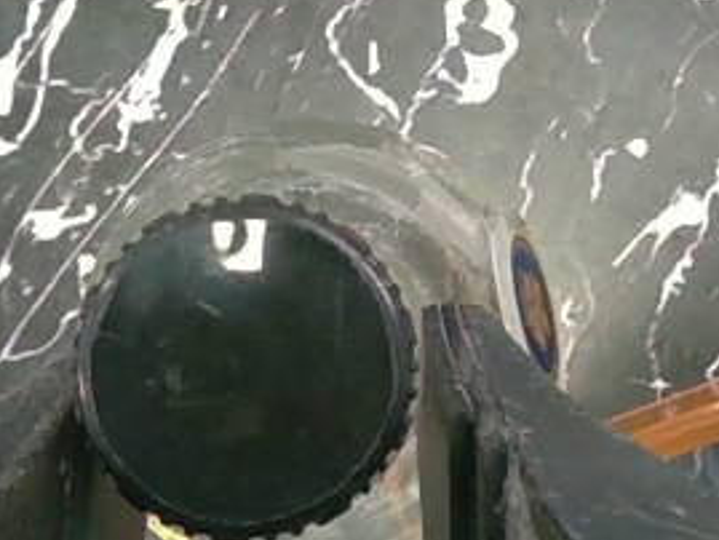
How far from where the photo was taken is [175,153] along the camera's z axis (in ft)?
1.231

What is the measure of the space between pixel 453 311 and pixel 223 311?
0.032m

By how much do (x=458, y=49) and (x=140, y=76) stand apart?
0.105 meters

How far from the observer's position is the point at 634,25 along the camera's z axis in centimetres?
38.0

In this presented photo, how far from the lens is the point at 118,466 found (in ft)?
0.354

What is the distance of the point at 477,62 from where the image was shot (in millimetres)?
378

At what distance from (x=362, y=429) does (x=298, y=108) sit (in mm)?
271

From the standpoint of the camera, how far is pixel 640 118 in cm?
37.8

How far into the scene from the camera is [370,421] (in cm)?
11.6

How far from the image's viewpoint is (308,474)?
4.50 inches

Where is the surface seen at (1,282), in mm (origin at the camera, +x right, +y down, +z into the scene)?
(-115, 3, 372)

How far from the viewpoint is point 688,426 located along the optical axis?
33.2 centimetres

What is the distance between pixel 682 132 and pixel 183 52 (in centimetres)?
16.6

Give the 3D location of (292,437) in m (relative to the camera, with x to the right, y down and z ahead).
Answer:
(-0.007, 0.016, 0.115)

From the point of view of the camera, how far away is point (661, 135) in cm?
37.8

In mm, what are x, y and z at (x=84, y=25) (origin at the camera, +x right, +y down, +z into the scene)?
(-91, -81, 377)
